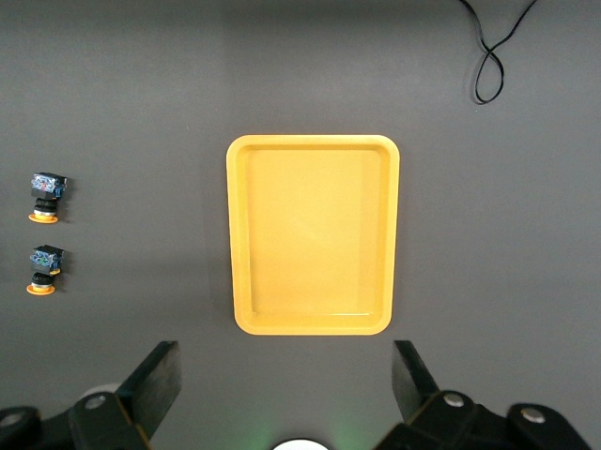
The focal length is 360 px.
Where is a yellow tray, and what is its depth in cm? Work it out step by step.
Location: (312, 199)
Edges: (313, 136), (313, 334)
Apparent size = 334 - 136 = 198 px
True size: about 32.9 cm
Depth = focal length * true size / apparent size = 360 * 32.9 / 198 = 59.8 cm
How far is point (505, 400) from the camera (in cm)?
67.3
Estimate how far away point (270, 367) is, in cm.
66.6
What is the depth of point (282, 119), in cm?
56.8
